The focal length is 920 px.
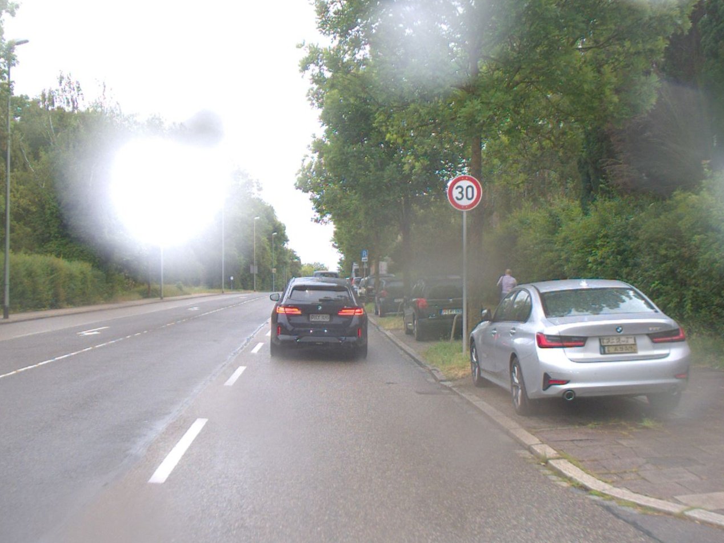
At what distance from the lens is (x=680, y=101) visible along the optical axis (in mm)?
21001

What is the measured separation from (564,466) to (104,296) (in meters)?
51.0

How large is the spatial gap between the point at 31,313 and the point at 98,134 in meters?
16.9

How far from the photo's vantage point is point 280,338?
16.7 metres

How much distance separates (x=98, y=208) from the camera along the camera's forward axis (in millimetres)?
55684

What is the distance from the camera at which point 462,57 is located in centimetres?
1886

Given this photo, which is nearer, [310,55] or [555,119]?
[310,55]

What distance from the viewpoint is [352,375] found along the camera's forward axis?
1477 centimetres

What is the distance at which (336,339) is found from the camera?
16800 millimetres

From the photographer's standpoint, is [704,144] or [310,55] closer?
[310,55]

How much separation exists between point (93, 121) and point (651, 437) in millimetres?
50840

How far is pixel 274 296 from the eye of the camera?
55.1ft

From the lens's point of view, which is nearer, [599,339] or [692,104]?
[599,339]

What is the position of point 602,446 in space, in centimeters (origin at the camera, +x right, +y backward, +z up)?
(240, -932, -166)

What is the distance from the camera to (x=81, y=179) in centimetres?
5387

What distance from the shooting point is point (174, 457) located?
25.5 feet

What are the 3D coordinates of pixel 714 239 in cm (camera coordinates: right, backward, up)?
(567, -1510, 49)

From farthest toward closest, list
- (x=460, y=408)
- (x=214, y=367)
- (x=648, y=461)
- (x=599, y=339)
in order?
(x=214, y=367)
(x=460, y=408)
(x=599, y=339)
(x=648, y=461)

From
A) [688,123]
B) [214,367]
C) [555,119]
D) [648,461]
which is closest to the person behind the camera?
[648,461]

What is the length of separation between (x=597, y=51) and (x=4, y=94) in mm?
21581

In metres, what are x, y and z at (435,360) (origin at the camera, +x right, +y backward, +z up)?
(1.32, -16.72, -1.53)

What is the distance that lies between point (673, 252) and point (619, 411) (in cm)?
945

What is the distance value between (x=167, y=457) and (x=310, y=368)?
347 inches
